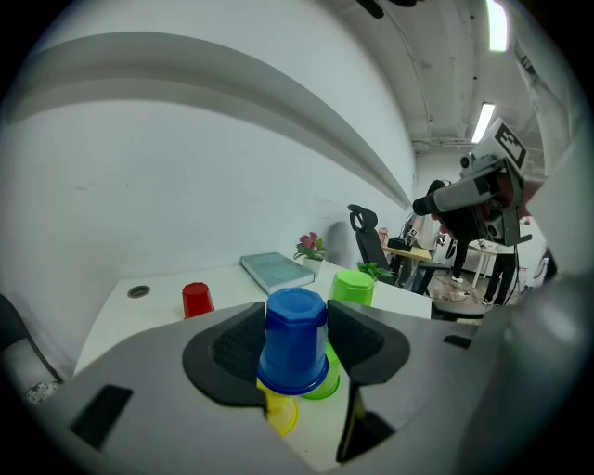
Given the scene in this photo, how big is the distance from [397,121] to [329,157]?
5.981 ft

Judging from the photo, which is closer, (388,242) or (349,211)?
(349,211)

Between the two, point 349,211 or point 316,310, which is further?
point 349,211

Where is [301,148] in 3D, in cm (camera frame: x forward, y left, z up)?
(62.9, -2.7, 42.6)

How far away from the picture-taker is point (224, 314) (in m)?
0.066

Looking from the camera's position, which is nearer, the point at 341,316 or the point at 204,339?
the point at 204,339

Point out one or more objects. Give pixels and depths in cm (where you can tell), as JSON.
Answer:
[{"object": "blue cup", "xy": [295, 339], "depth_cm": 7.8}, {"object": "yellow cup", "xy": [281, 414]}]

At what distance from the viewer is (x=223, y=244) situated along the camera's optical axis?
480mm

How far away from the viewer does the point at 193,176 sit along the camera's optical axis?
37.3cm

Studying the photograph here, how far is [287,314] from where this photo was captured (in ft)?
0.305

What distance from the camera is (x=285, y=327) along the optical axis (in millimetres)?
85

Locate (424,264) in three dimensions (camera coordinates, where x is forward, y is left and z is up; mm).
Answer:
(783, -919, -214)

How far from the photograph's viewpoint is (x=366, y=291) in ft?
0.446

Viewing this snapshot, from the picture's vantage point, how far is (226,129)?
40.1cm

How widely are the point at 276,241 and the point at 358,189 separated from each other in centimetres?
86.1

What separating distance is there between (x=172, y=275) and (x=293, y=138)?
0.748 metres

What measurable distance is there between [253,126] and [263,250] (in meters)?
0.513

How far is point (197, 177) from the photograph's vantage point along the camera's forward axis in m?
0.382
